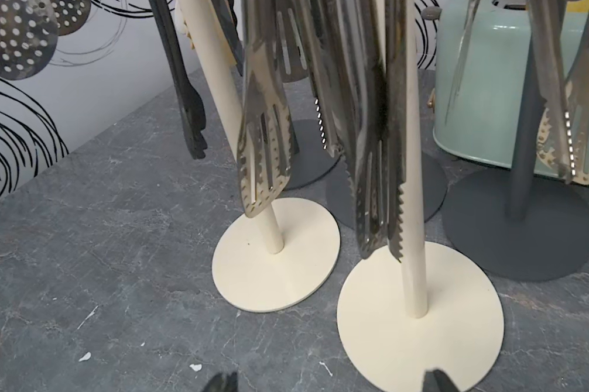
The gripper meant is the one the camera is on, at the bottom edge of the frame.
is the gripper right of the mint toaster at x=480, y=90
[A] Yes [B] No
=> B
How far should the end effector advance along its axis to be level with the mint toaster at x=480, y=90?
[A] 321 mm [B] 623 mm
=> A
